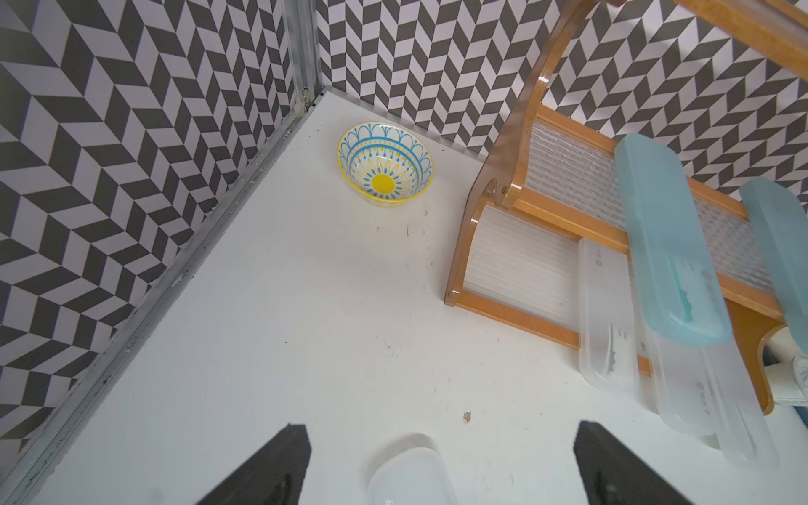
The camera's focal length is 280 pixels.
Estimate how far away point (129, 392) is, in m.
0.260
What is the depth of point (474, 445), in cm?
31.3
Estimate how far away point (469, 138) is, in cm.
50.2
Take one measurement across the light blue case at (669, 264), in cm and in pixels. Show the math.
Actual size: about 21.3 cm
Edge pixels: (631, 133), (694, 345)
Size in the image = sqrt((694 - 631)^2 + (345 - 133)^2) = 221 px
